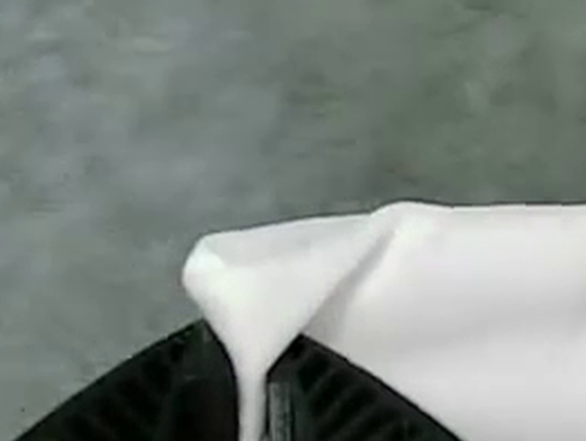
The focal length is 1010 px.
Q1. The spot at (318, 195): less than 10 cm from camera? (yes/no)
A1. No

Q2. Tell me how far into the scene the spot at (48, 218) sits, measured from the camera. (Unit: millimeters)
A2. Around 194 mm

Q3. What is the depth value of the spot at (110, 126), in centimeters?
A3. Around 19.7 cm

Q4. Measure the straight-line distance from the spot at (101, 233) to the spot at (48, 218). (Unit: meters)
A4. Around 0.011 m

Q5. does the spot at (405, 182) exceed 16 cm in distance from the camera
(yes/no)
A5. Yes

